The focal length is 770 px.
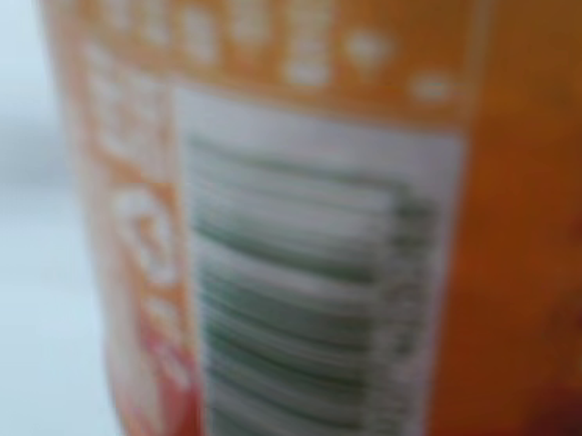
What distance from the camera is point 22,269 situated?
0.913 ft

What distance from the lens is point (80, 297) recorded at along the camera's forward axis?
269 millimetres

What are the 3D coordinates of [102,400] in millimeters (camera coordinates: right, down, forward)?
(-56, 55, 234)

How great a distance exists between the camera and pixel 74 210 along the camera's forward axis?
30.8 centimetres

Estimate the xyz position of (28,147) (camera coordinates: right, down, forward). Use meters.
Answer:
(-0.111, -0.030, 0.340)

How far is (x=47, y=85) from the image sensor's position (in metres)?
0.384

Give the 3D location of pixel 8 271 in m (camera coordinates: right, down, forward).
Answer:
(-0.098, 0.019, 0.277)

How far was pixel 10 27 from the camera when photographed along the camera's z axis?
1.416ft

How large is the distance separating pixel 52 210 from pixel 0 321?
2.41 inches

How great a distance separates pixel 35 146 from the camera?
341mm

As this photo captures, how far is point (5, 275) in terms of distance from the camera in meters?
0.276

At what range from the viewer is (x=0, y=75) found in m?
0.387

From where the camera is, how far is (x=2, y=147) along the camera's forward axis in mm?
338
